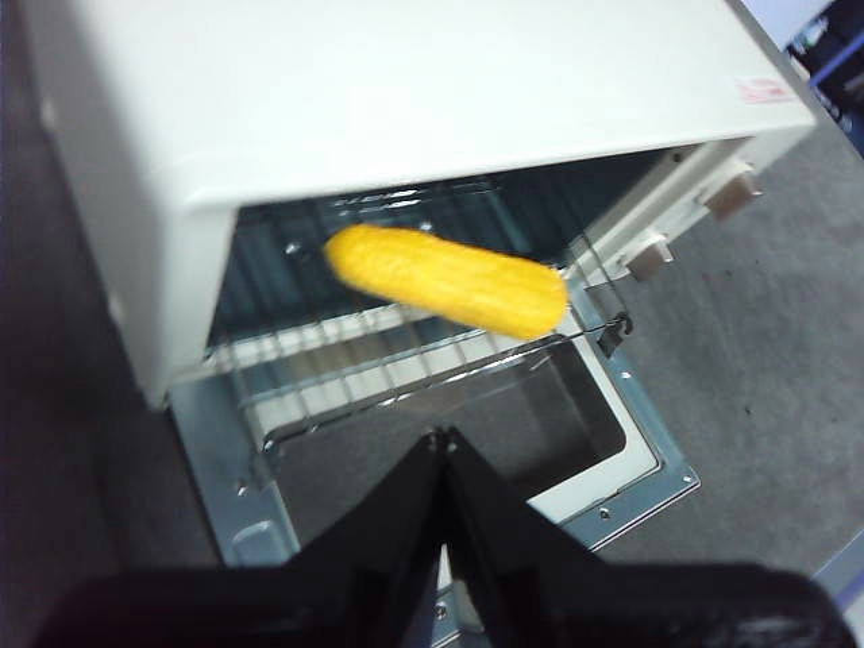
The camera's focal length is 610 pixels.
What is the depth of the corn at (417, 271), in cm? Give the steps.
Actual size ≈ 12.7 cm
Endpoints: (324, 247), (566, 311)
Apparent size = √((566 − 324)² + (311 − 247)²) = 250 px
Distance from the camera = focal length × actual size ÷ apparent size = 610 × 12.7 ÷ 250 = 31.0 cm
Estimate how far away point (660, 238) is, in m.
0.426
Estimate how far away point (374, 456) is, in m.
0.373
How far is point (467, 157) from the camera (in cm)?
21.5
